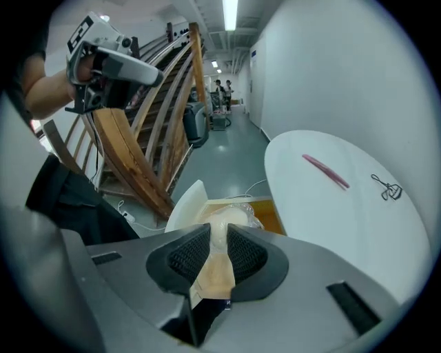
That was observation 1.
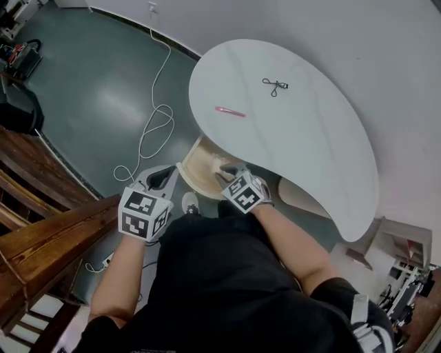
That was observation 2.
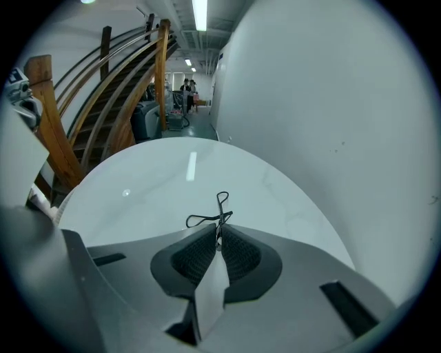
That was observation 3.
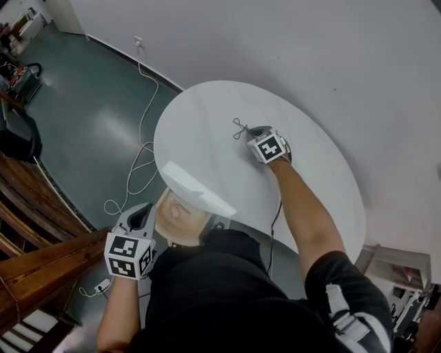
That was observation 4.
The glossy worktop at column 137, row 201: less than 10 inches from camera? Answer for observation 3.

Yep

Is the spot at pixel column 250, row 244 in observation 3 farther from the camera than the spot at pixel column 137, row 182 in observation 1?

Nope

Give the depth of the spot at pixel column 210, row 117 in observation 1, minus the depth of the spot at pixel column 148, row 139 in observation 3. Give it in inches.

32.6

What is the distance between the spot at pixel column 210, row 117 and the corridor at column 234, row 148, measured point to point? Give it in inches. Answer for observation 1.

48.1

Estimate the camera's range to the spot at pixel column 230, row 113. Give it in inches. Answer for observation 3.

48.4

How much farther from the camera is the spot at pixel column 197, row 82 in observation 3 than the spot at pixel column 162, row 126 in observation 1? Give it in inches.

85.3

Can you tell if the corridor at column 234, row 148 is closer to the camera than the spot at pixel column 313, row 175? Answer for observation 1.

Nope

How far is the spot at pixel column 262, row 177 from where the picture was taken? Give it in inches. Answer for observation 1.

47.8

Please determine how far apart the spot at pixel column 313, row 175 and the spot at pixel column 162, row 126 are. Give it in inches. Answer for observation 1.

54.0

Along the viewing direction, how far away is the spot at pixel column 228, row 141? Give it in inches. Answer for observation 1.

77.6

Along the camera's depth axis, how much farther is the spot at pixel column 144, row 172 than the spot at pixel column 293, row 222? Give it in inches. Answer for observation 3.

1.5

